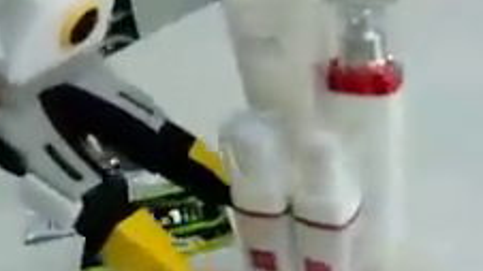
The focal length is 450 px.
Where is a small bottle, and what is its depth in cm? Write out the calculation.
Location: (330, 190)
Edge pixels: (295, 232), (355, 232)
Apparent size = 355 - 295 = 60 px
Physical size ~ 2.7 cm
Distance = focal length * physical size / apparent size = 450 * 2.7 / 60 = 20.2 cm
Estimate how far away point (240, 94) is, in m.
0.53
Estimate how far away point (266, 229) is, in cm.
20.9
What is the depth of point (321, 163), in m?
0.18
